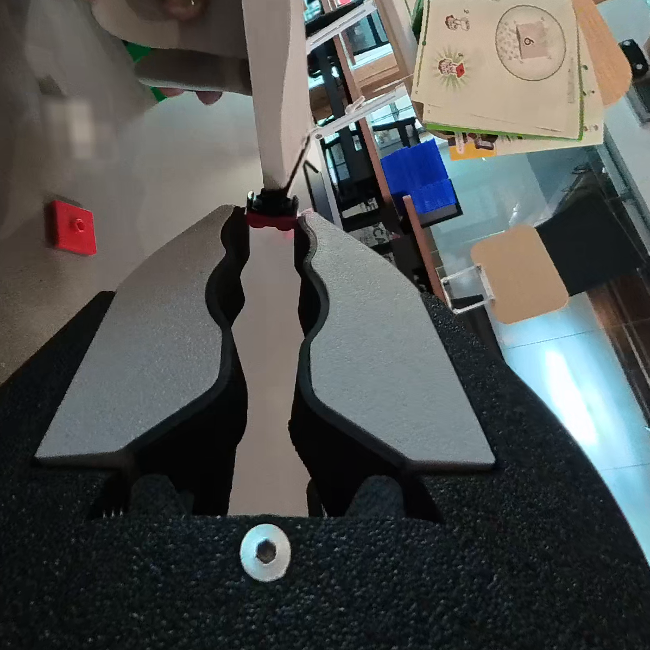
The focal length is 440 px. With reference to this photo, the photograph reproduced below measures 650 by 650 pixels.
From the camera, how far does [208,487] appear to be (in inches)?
7.11

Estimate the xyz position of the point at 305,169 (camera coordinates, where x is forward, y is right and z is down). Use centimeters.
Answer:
(54.5, -2.7, -20.6)

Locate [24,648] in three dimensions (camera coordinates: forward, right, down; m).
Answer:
(0.045, -0.030, 0.031)

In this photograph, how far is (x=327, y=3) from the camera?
6.419ft

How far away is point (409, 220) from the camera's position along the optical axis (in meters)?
1.895

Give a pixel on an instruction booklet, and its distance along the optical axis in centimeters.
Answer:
(499,63), 45.4 centimeters

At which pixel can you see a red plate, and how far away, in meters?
(71,226), 0.134 meters

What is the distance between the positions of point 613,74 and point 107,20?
1.893ft

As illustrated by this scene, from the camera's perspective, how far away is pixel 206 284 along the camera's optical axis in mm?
93

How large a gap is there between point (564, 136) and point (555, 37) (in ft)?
0.367

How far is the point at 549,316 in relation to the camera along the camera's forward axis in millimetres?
3738

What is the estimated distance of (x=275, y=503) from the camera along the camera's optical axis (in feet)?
0.797

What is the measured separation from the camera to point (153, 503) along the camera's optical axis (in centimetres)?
5.9

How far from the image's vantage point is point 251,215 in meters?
0.126
